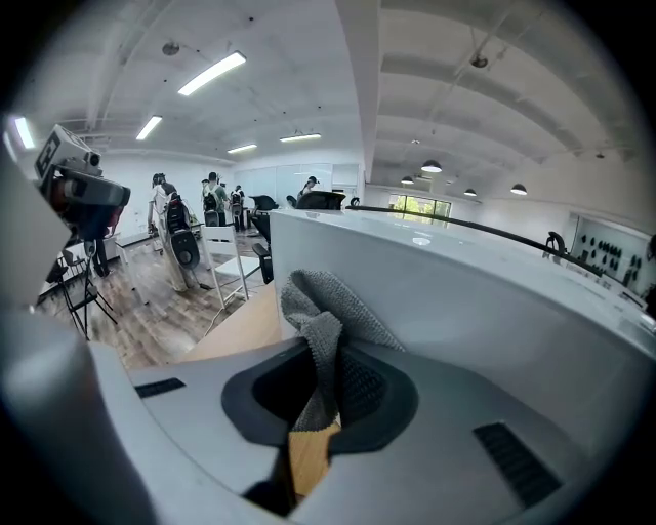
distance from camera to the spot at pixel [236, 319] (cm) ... 34.6
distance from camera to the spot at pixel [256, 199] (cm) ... 139.8
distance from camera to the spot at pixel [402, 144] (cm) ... 384.9
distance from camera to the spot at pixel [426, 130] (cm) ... 299.5
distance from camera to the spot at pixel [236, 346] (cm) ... 27.4
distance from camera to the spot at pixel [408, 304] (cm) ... 6.8
